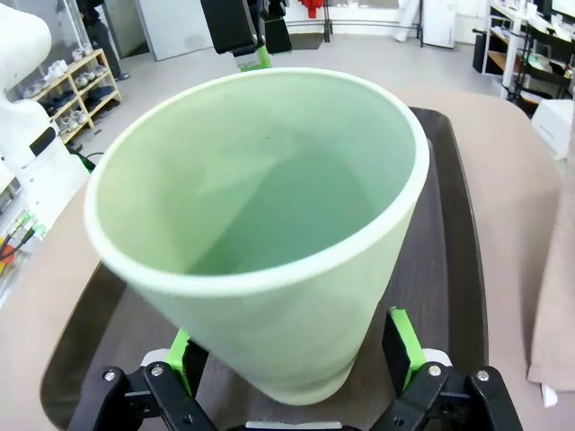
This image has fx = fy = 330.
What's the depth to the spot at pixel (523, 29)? 154.6cm.
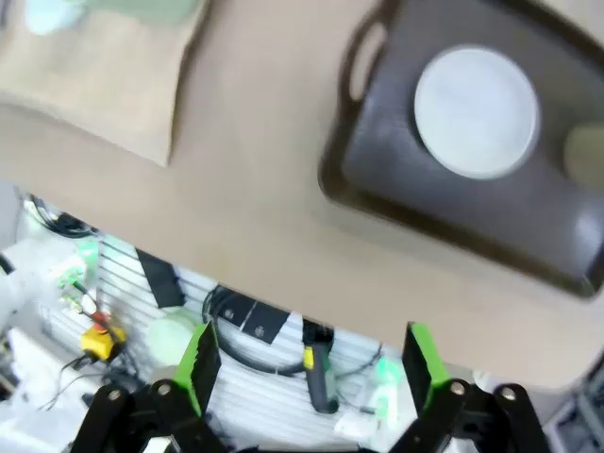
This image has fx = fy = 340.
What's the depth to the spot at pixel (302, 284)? 39.5cm.
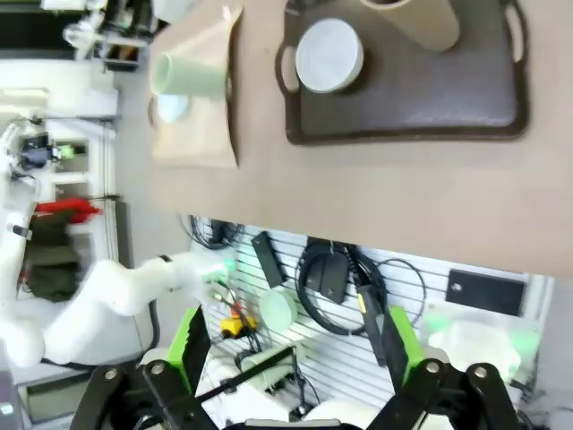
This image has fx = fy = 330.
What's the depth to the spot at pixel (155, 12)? 208.9cm.
